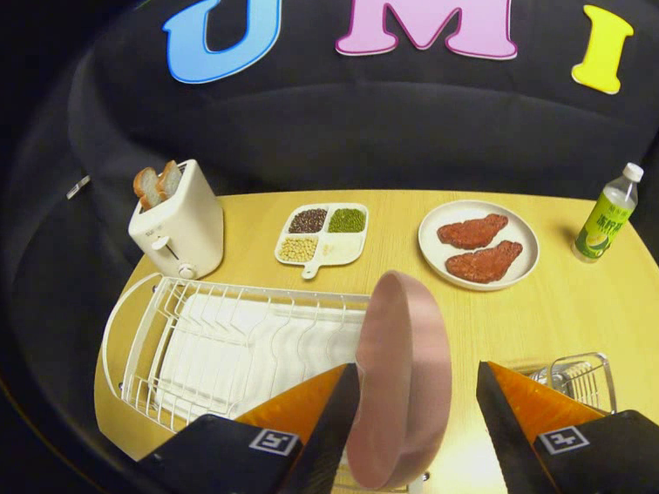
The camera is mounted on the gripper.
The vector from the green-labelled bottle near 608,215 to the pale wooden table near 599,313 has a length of 17.6 centimetres.
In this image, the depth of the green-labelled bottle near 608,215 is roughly 26.6 centimetres.
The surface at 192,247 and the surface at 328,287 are 24.2 centimetres apart.
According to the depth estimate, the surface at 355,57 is 42.5 centimetres from the camera.
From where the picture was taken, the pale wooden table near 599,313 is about 26.8 centimetres away.
